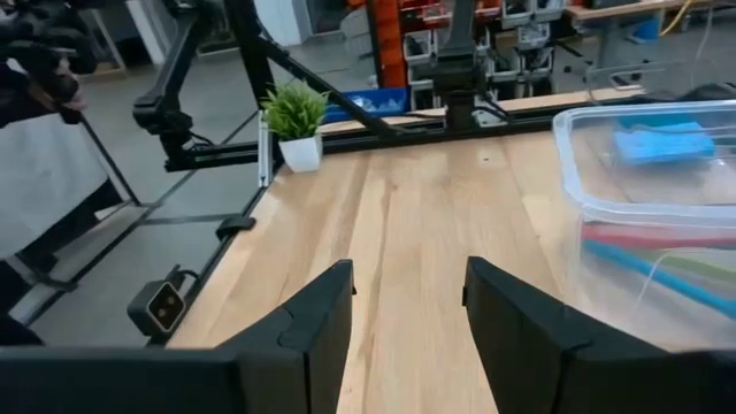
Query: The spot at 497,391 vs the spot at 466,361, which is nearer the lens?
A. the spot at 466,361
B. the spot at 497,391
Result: B
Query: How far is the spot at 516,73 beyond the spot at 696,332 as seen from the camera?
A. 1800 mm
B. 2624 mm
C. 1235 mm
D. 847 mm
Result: A
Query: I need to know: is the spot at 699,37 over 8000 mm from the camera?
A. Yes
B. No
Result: B
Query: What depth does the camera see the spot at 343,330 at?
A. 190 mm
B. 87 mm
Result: B
